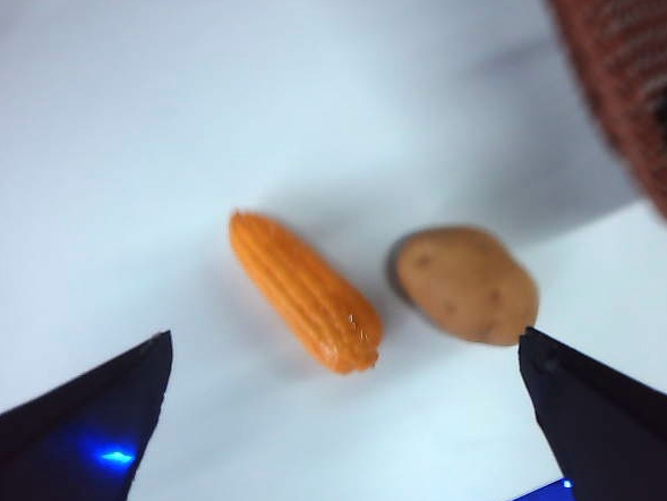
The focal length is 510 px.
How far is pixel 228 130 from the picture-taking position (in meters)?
0.40

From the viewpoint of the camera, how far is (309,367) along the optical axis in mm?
353

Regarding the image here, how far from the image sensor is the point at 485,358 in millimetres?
339

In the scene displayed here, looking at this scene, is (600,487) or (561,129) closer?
(600,487)

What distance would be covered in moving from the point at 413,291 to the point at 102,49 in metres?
0.33

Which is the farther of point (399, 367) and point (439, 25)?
point (439, 25)

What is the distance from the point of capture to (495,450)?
8.9 cm

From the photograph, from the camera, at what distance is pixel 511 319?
0.959 feet

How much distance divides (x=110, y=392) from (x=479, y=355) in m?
0.29

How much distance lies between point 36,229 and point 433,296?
0.988 ft

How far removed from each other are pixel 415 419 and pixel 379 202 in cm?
15.4

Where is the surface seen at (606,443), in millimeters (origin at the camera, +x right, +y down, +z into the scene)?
(42, 30, 79)

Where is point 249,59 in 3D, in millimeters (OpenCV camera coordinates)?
(-68, -155, 419)

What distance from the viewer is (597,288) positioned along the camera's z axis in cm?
34.7

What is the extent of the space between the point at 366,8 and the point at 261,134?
127 mm

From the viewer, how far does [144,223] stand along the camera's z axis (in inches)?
15.34

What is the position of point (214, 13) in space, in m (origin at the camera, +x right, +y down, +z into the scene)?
(-0.099, -0.198, 0.432)

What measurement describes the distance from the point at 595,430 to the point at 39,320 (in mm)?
389

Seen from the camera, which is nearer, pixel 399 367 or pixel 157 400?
pixel 157 400

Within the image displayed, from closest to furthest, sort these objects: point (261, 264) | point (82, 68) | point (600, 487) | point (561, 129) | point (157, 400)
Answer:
point (600, 487), point (157, 400), point (261, 264), point (561, 129), point (82, 68)

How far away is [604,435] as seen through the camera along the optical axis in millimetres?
79

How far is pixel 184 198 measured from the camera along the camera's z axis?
0.39m

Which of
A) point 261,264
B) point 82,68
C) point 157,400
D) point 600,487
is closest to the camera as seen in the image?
point 600,487
